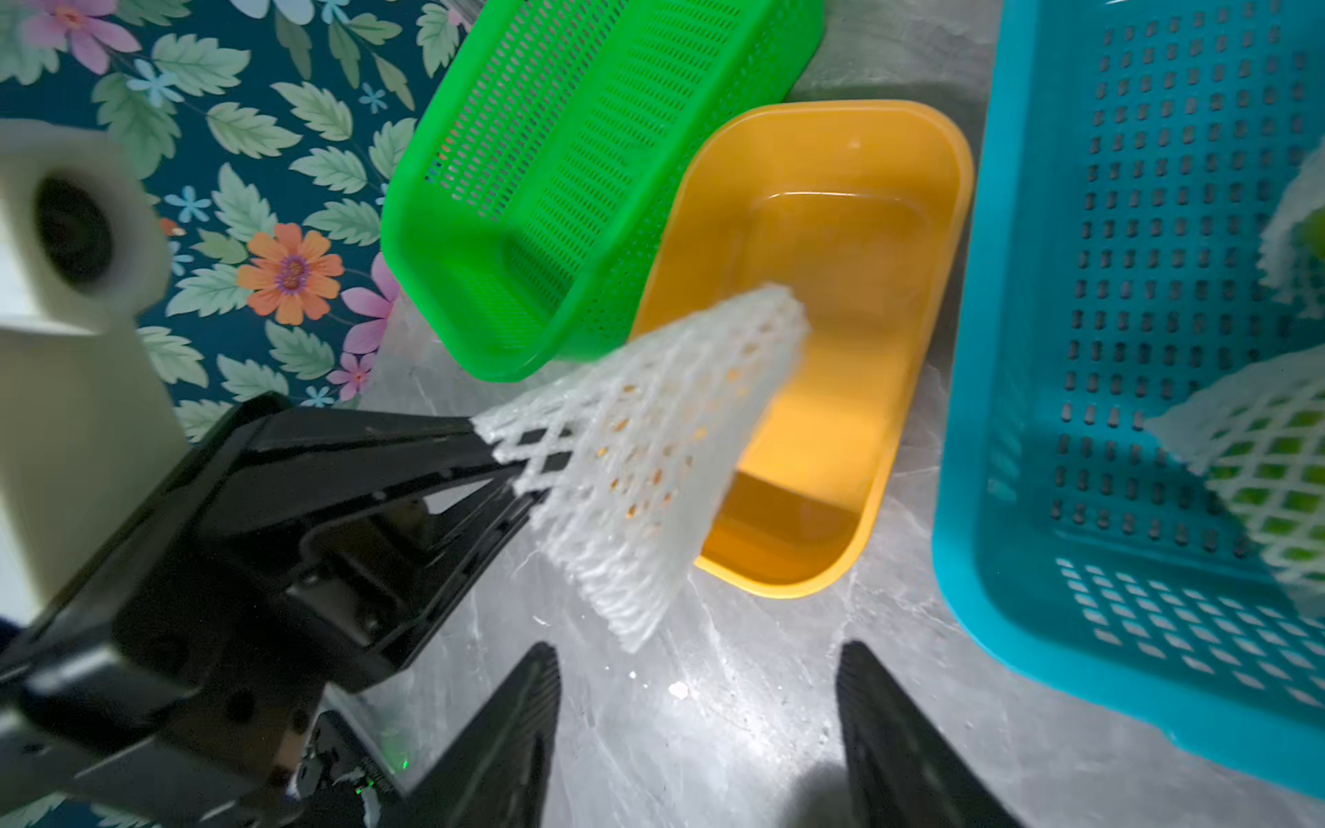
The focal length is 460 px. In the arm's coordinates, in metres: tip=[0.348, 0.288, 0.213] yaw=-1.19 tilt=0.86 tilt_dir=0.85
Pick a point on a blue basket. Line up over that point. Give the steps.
Blue basket: at (1156, 113)
Where the gripper would land: (850, 591)
Error right in the picture ≈ 0.173 m
Error up in the picture ≈ 0.224 m
Picture right, in the arm's axes = (cos(yaw), sin(yaw)) = (cos(-1.19), sin(-1.19)) = (0.372, -0.928)
Picture up, in the arm's axes = (-sin(yaw), cos(yaw)) = (0.928, 0.372)
Move = error right × picture right + error up × picture up = 0.173 × (0.372, -0.928) + 0.224 × (0.928, 0.372) = (0.272, -0.077) m
New position = tip + move = (0.348, 0.288) + (0.272, -0.077) = (0.620, 0.211) m
Distance to move = √(0.272² + (-0.077)²) = 0.283 m
Lined up before the move (within 0.02 m)? 0.283 ≥ 0.02, so no
